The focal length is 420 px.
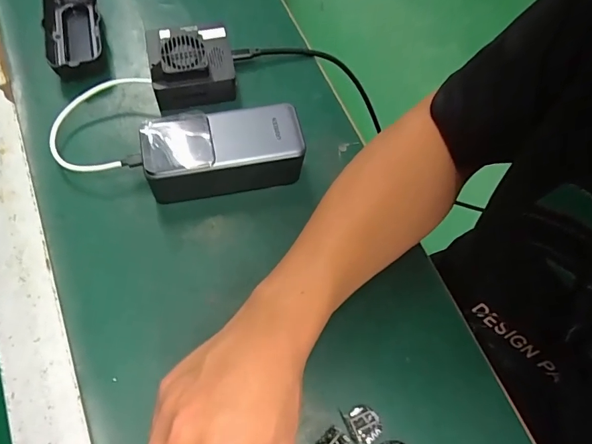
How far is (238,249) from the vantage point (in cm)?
34.8

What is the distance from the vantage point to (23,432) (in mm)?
279

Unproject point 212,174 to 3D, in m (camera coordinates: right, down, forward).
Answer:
(-0.068, -0.039, 0.337)

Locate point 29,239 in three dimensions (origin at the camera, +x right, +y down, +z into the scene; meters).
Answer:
(-0.221, 0.015, 0.331)

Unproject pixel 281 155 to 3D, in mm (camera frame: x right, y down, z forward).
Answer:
(-12, -53, 337)

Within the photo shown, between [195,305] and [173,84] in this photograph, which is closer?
[195,305]

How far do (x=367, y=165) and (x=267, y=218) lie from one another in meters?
0.096

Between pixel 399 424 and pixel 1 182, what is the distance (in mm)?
383

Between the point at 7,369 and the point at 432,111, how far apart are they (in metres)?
0.377

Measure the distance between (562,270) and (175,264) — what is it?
28.0cm

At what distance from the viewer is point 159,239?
13.31 inches

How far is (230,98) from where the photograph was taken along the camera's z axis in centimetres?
40.1

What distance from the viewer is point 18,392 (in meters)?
0.289

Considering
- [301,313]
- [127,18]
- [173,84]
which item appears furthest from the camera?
[127,18]

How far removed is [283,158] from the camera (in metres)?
0.340

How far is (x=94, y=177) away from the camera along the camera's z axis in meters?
0.346

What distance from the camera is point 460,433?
0.329m

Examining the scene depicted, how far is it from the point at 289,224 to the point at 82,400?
210 millimetres

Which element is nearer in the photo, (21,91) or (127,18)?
(21,91)

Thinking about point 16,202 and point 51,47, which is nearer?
point 16,202

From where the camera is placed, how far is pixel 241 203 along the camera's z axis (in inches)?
14.29

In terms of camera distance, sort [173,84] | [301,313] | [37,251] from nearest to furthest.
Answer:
[301,313]
[37,251]
[173,84]

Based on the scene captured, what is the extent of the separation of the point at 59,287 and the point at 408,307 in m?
0.283
